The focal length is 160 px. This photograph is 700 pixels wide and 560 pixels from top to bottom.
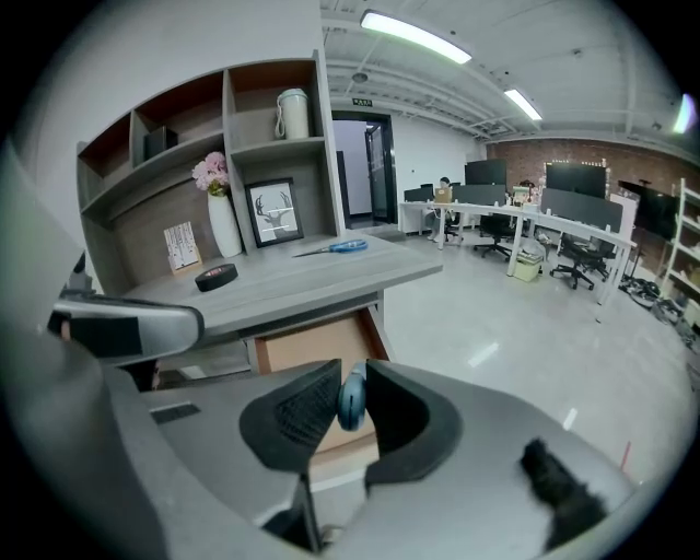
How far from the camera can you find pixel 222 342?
0.179 m

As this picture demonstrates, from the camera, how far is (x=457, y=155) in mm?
3084

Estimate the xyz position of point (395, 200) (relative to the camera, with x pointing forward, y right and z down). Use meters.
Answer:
(3.279, 0.885, -1.694)

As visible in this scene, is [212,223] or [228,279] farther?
[212,223]

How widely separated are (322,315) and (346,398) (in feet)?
0.412

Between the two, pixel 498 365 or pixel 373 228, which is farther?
pixel 373 228

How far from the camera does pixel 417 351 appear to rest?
35.20 inches

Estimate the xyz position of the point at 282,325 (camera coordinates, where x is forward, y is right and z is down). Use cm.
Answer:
(19.4, -9.0, 5.8)

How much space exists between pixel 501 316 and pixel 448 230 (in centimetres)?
253.8

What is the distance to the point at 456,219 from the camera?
285.8cm

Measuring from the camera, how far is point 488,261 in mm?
1936

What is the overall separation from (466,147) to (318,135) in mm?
4933

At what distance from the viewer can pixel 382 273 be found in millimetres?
199

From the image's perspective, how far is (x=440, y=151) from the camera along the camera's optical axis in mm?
2985

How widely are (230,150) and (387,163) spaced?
356.9 centimetres

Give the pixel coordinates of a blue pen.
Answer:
[352, 394]

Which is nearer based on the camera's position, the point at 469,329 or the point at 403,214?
the point at 469,329

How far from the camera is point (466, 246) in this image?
2.611m

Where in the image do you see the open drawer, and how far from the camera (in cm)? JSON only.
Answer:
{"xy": [316, 341], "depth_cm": 26.3}
